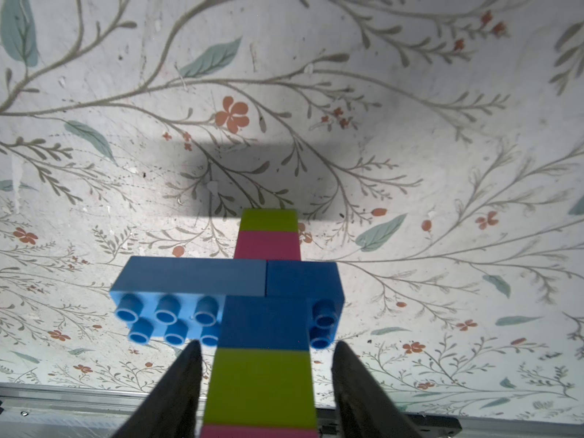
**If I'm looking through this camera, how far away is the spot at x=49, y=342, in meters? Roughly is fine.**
About 0.22 m.

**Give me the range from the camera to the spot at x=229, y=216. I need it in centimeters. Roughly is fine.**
15 cm from the camera.

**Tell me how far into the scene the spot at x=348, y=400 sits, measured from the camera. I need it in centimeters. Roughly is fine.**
8 cm, roughly.

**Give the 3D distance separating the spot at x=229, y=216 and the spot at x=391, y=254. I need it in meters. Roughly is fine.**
Looks like 0.11 m.

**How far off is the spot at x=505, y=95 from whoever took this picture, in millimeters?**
Close to 115 mm.

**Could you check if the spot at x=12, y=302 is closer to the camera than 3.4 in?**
No.

